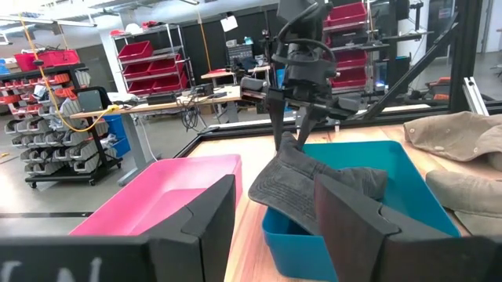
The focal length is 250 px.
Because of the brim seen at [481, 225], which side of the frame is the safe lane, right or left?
left
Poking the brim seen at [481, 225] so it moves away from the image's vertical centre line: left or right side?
left
